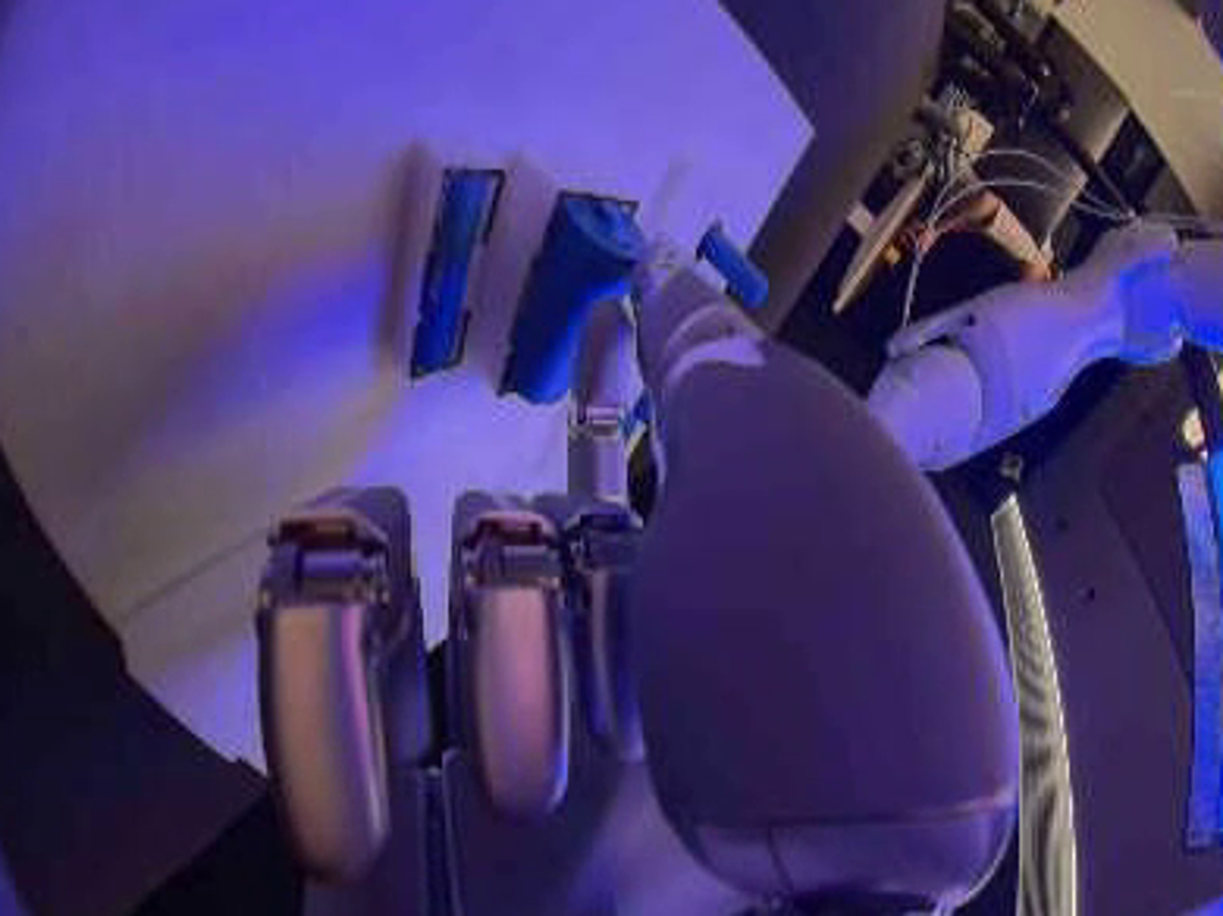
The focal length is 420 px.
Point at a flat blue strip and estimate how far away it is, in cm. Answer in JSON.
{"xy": [453, 271], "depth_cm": 11.0}
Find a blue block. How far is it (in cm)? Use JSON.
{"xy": [569, 299], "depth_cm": 12.6}
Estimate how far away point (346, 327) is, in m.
0.10
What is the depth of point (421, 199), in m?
0.10
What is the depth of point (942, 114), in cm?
91.7
